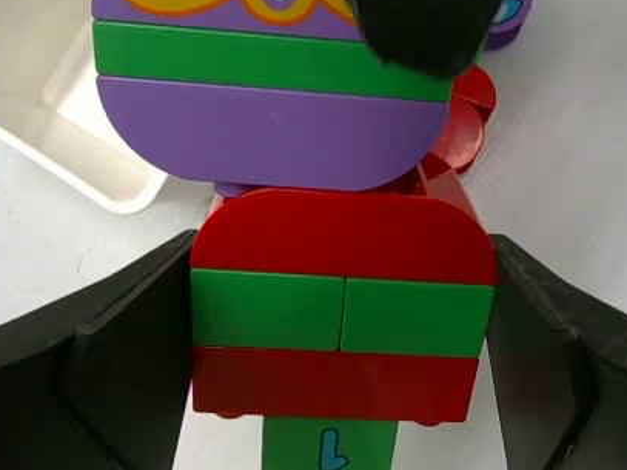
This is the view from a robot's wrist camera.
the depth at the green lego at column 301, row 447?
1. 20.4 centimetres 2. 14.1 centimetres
2. 14.1 centimetres
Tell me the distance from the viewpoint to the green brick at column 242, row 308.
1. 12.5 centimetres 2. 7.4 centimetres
1. 12.5 centimetres
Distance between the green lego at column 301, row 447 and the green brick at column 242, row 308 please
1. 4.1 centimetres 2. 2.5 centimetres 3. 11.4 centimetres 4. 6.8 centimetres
1. 4.1 centimetres
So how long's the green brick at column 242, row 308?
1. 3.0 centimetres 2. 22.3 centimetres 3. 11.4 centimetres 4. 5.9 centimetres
1. 3.0 centimetres
